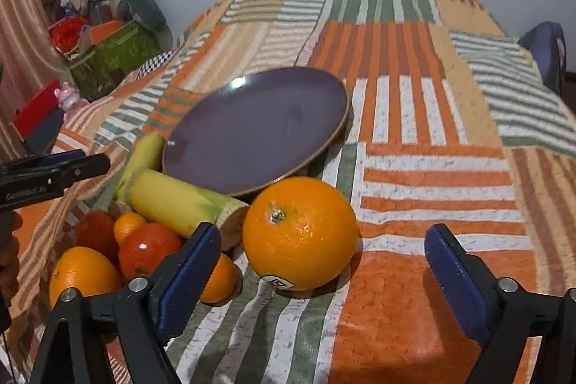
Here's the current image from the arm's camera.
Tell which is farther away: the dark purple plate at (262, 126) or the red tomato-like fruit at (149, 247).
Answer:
the dark purple plate
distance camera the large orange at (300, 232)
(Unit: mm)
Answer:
Maybe 125 mm.
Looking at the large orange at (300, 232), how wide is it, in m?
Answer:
Probably around 0.060 m.
